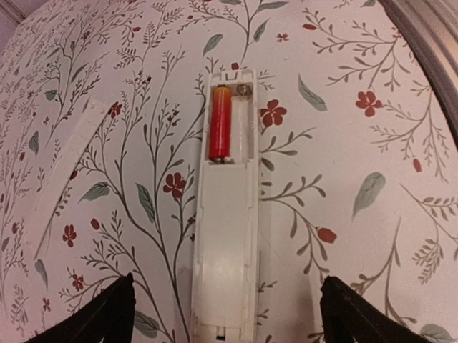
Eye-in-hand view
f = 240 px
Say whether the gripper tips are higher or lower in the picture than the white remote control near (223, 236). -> Lower.
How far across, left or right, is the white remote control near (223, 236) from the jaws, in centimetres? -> 0.2 centimeters to the left.
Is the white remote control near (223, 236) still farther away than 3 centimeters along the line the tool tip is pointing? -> No.
